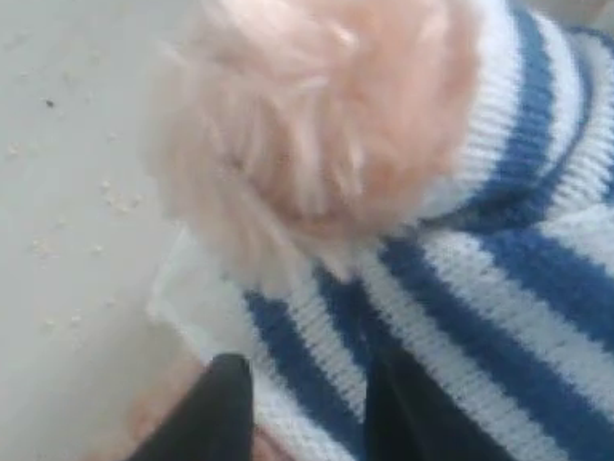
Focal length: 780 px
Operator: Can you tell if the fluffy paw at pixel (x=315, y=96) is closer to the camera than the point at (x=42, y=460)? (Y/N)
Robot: Y
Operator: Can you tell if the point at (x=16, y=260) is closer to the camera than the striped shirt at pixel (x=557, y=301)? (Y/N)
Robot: N
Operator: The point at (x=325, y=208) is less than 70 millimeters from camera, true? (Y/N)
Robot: N
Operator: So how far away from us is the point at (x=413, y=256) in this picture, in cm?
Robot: About 12.6 centimeters.
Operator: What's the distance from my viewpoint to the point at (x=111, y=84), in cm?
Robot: That's 20.4 centimeters.
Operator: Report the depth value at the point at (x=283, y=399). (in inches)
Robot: Roughly 5.6 inches from the viewpoint.
